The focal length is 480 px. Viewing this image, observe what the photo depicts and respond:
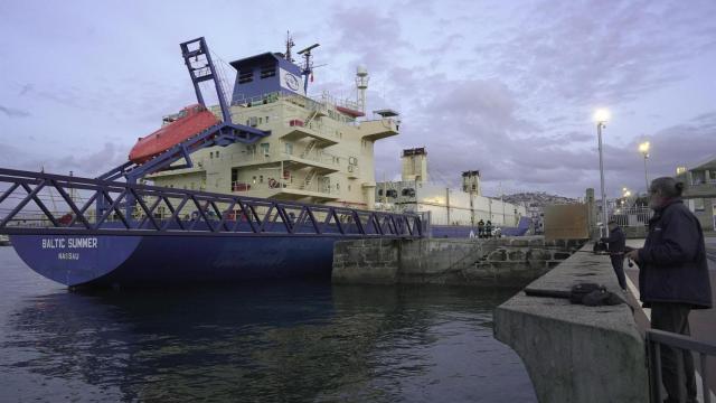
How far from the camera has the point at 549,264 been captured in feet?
63.1

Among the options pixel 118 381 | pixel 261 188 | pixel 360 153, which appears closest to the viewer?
pixel 118 381

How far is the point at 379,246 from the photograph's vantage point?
2317 cm

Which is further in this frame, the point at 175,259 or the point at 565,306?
the point at 175,259

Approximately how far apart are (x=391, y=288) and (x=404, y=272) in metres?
1.56

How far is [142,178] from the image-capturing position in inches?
925

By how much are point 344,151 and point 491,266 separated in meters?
12.9

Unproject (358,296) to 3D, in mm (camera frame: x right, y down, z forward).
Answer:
(22, 3679, 18797)

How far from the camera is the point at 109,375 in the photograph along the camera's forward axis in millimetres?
8391

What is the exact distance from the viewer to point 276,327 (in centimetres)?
1240

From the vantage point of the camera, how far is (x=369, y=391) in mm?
7199

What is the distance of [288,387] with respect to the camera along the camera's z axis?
24.3 feet

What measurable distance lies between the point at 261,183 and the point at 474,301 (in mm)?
13046

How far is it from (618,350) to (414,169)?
43.1m

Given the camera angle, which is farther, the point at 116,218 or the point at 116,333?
the point at 116,218

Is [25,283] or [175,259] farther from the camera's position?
[25,283]

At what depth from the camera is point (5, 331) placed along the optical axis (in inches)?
492

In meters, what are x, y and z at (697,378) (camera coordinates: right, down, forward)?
(3.40, 1.78, 4.84)

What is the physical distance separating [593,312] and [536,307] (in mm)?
470

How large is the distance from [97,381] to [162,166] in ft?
52.2

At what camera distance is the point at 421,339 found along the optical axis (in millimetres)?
10727

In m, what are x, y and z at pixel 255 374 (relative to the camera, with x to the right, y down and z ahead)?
(-1.73, 2.92, 8.16)

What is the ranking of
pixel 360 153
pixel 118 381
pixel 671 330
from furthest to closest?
pixel 360 153, pixel 118 381, pixel 671 330
